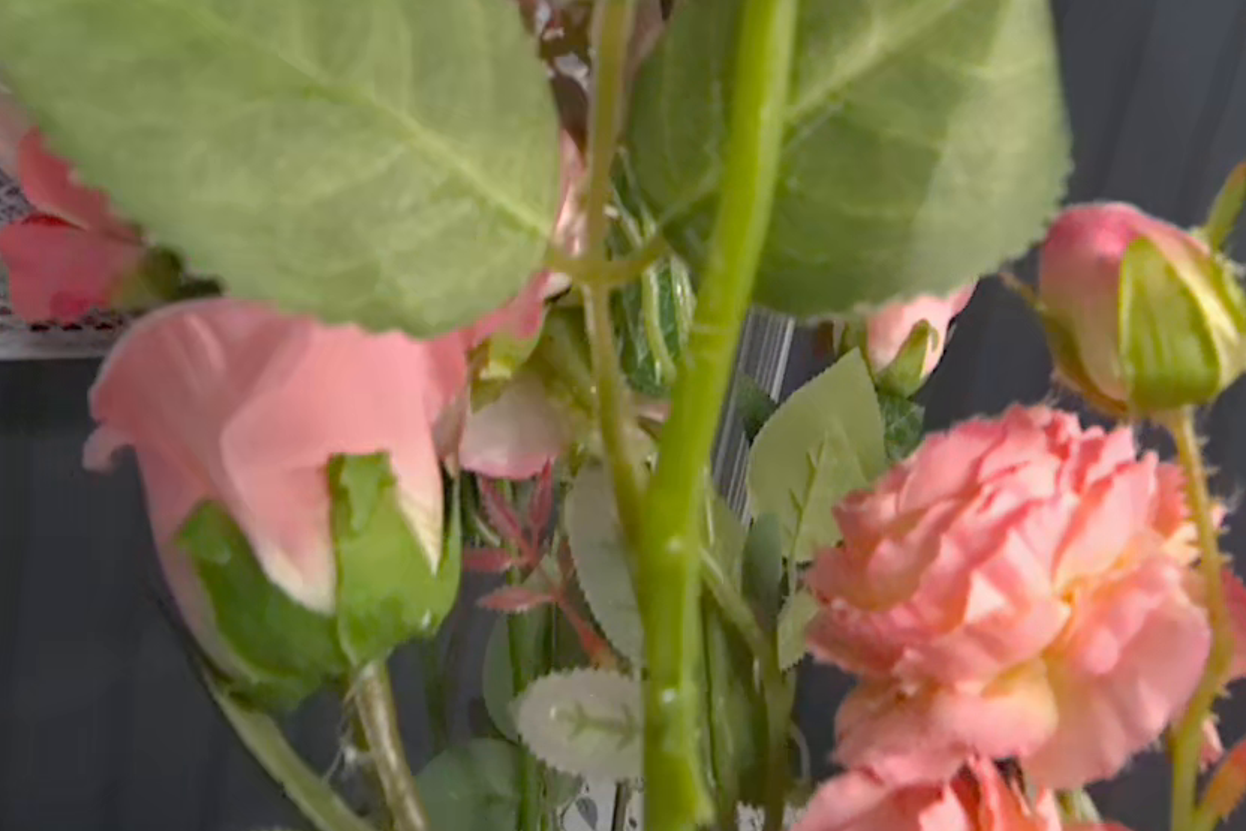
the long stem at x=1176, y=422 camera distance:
15.7 centimeters
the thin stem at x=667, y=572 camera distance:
8.7 centimeters
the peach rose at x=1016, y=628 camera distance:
15.1 centimeters
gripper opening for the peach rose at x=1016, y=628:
6.0 centimeters
